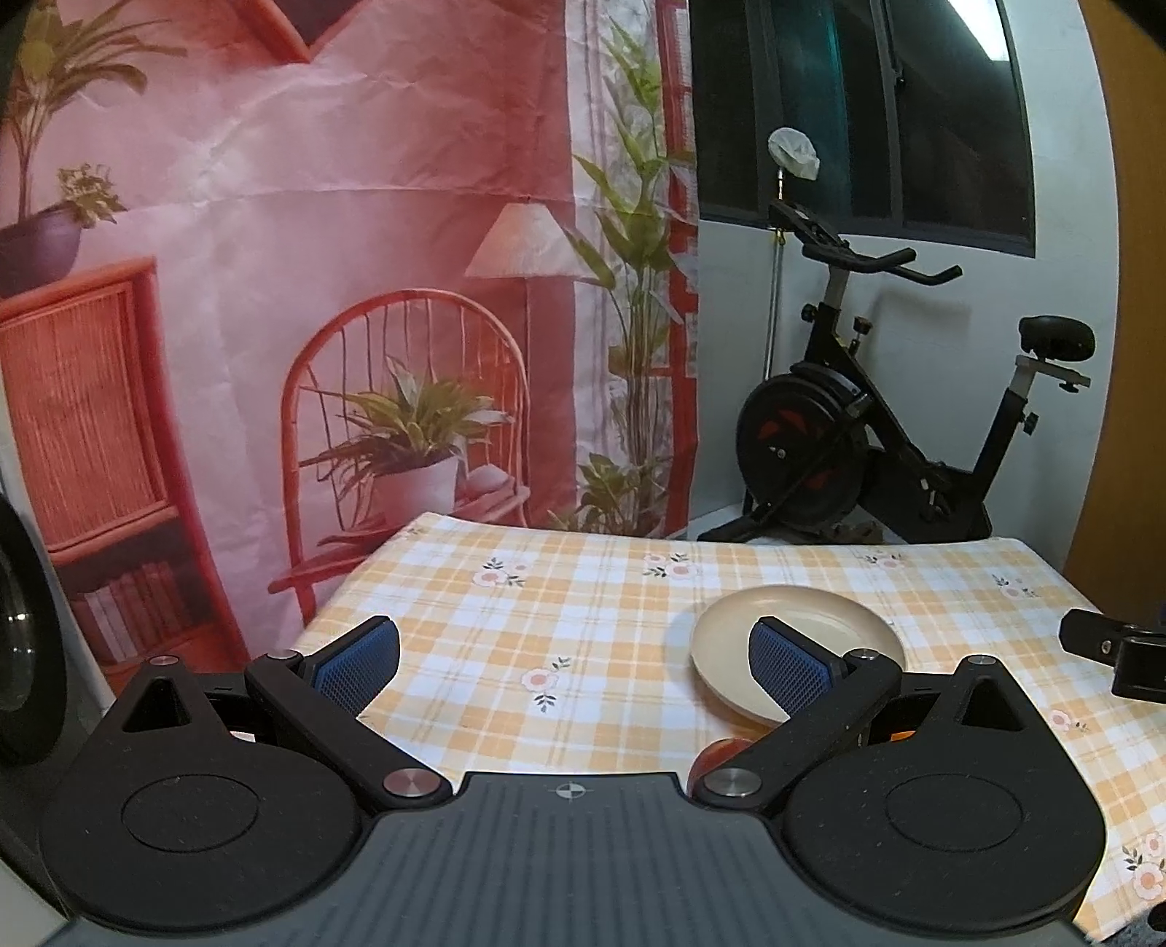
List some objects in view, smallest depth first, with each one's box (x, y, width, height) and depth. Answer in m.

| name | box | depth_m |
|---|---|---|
| red apple | [687, 738, 67, 58] | 0.295 |
| beige round plate | [691, 585, 216, 139] | 0.470 |
| black exercise bike | [699, 200, 396, 343] | 1.417 |

